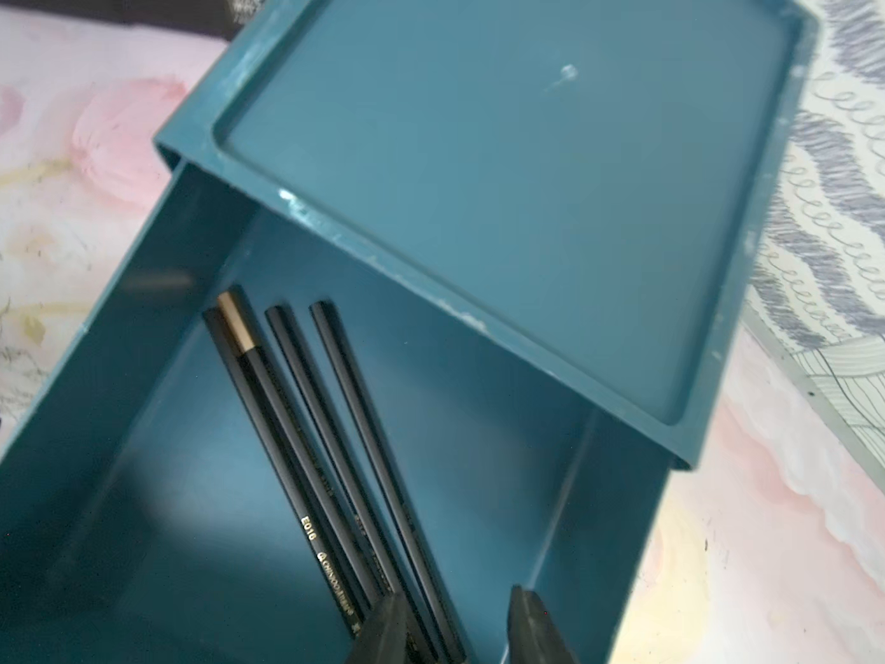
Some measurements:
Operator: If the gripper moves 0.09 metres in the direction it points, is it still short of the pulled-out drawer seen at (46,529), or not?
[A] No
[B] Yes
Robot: A
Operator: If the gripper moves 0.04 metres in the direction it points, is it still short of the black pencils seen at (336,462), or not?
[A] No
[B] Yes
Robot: B
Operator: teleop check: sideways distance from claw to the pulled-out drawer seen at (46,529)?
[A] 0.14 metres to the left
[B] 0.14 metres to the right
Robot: A
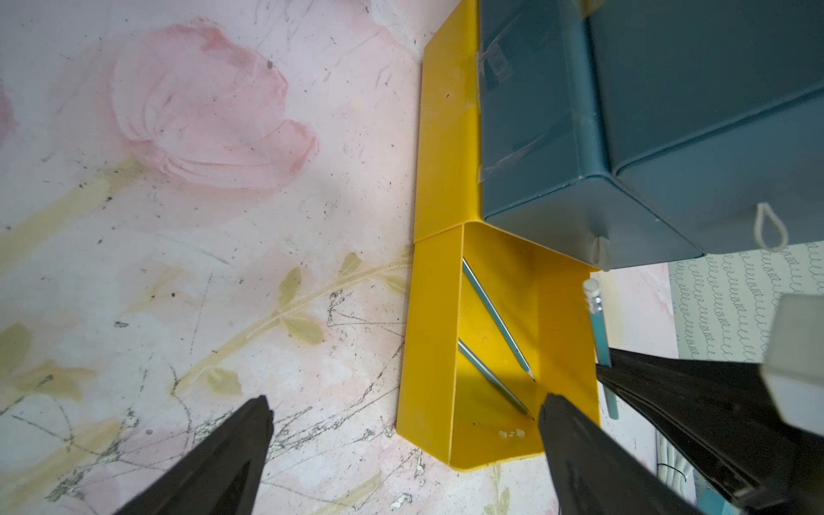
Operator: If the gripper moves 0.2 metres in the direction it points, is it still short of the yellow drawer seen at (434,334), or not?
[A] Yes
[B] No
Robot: B
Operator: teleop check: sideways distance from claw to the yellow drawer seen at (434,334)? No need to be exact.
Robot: 0.02 metres to the right
